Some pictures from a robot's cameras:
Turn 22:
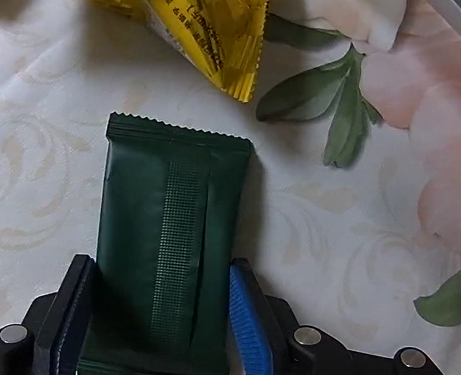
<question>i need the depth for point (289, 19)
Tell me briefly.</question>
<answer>Point (289, 19) sits about 155 millimeters away.</answer>
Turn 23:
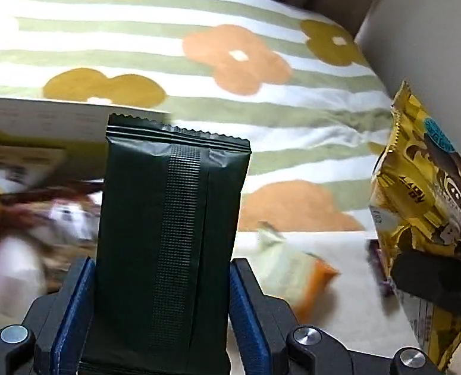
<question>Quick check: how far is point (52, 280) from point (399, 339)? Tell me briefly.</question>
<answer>Somewhere around 380 millimeters.</answer>
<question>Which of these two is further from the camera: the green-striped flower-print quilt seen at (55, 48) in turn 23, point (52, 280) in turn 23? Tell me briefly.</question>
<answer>The green-striped flower-print quilt seen at (55, 48) in turn 23 sits farther back.</answer>
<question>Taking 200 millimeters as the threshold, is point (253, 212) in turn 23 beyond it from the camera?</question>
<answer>Yes.</answer>
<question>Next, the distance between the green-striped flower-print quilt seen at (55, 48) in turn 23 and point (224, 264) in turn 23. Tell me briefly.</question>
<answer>Roughly 812 millimeters in a straight line.</answer>
